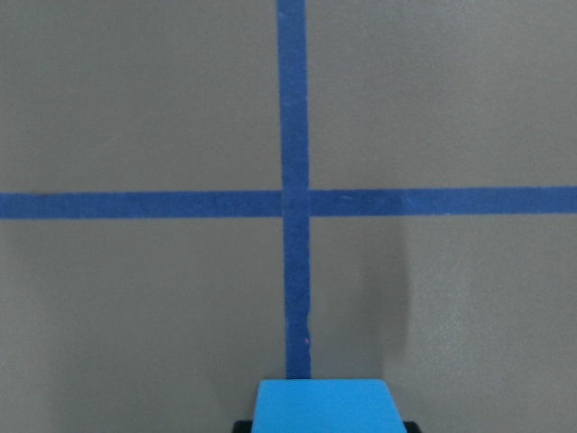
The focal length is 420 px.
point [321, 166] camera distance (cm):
15
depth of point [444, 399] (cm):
17
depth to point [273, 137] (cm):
15
